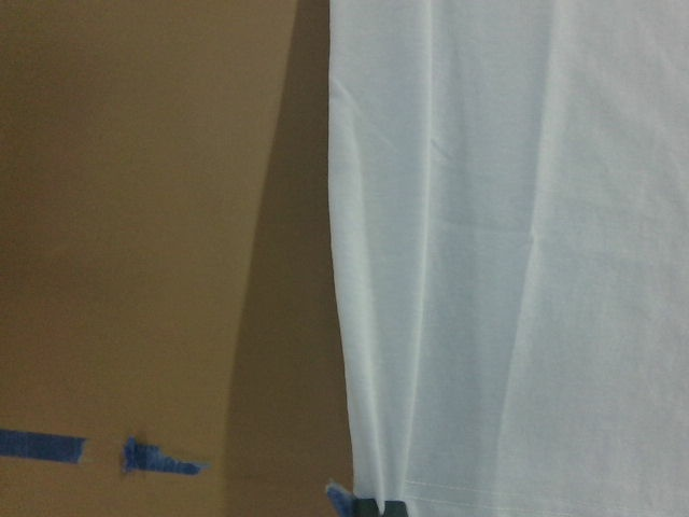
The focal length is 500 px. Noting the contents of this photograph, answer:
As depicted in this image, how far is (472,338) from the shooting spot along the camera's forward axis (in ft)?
0.764

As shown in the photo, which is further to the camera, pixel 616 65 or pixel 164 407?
pixel 616 65

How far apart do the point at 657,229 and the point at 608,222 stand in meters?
0.028

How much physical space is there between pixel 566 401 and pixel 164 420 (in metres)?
0.183

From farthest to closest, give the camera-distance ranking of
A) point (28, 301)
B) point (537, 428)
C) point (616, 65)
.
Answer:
point (616, 65) > point (537, 428) > point (28, 301)

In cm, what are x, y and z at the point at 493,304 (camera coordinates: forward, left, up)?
(23.6, -7.0, -2.0)

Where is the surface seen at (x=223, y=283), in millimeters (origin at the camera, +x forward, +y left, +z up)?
(216, 52, -10)

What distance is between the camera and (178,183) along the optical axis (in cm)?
21.7

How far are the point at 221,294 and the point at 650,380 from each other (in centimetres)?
21.2

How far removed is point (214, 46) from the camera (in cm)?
22.5

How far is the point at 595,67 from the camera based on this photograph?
257 mm

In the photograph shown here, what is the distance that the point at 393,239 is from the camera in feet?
0.735

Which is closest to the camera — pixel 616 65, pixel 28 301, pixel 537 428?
pixel 28 301

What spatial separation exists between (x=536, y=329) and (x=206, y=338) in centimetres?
15.3

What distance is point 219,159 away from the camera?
22.0 centimetres

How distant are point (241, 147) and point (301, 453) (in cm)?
13.7

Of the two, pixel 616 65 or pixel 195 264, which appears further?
pixel 616 65

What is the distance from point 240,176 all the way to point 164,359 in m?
0.085

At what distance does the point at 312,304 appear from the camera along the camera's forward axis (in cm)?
22.1

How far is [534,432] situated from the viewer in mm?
235

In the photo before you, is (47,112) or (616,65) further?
(616,65)

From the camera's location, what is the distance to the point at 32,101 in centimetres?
20.9

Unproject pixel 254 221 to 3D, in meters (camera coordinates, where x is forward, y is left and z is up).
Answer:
(0.221, 0.040, 0.018)
